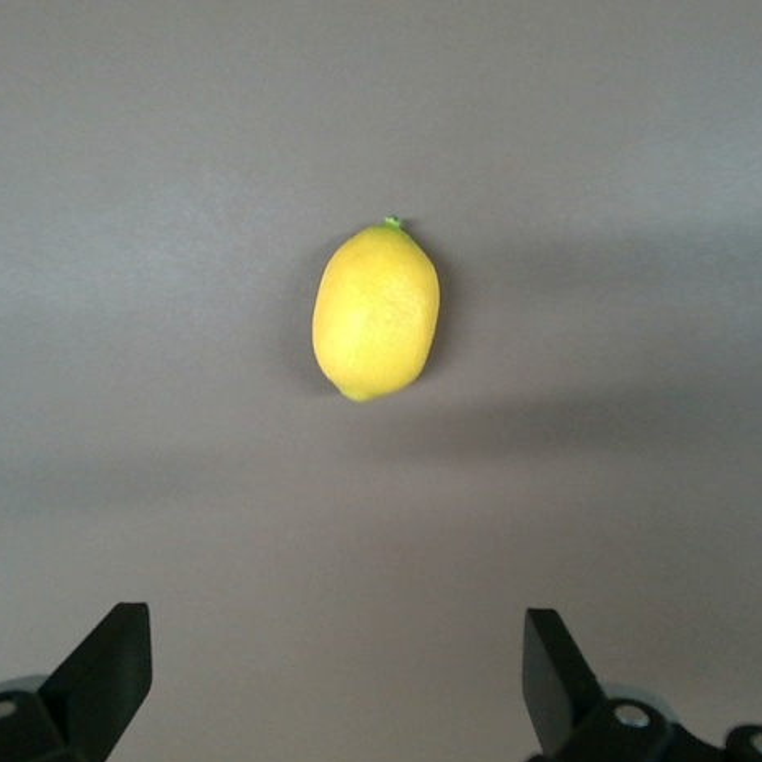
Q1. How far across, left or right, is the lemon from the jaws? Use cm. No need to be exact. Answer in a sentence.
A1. That's 1 cm right.

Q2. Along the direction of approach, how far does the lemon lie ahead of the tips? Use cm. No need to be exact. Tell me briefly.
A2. 15 cm forward.

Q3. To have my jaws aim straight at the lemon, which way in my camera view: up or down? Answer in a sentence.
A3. Move up in the image.

